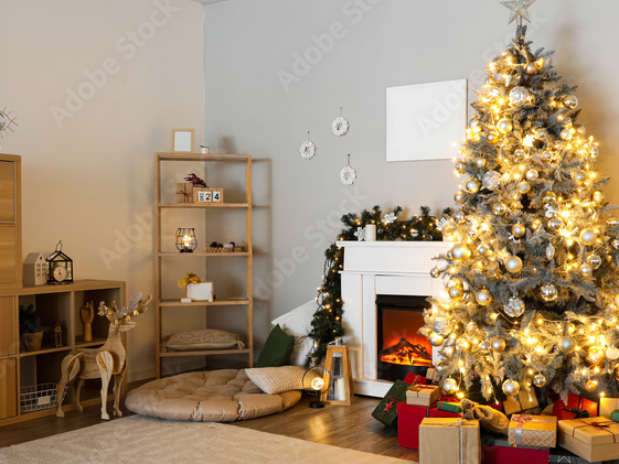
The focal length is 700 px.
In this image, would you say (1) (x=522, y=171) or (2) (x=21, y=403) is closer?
(1) (x=522, y=171)

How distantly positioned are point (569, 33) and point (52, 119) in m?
3.78

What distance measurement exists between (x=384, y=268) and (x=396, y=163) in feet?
2.85

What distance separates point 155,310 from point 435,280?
98.4 inches

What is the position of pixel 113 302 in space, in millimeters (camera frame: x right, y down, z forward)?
(-1393, 511, 5295)

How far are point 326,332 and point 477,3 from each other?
8.56 feet

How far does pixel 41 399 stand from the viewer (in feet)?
16.2

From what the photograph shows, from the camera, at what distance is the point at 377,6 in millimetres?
5532

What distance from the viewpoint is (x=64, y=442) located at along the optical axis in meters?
4.22

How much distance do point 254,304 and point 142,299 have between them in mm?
1499

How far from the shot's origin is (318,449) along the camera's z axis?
391 centimetres

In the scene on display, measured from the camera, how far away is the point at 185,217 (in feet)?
21.1

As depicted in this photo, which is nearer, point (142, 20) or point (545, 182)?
point (545, 182)

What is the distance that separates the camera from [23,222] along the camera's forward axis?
17.6ft

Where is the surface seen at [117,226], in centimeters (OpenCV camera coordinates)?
(-153, -4, 597)

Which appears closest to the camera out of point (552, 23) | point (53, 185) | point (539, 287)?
point (539, 287)

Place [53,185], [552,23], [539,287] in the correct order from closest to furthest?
[539,287]
[552,23]
[53,185]

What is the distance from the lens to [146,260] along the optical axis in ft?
20.3

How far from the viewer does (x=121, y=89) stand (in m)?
6.00

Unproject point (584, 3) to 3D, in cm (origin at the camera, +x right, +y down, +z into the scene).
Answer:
(180, -150, 446)

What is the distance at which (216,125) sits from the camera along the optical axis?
6.61 meters

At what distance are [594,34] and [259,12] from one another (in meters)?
2.99

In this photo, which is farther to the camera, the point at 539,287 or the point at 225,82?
the point at 225,82
